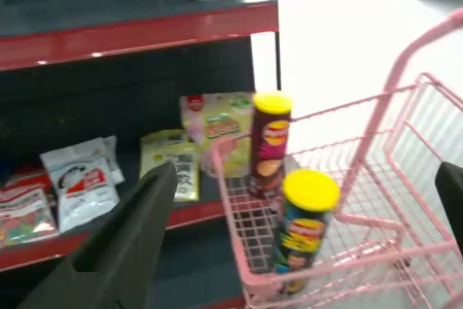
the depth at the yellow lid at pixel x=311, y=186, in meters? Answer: Approx. 0.392 m.
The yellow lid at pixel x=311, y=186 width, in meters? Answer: Approx. 0.063 m.
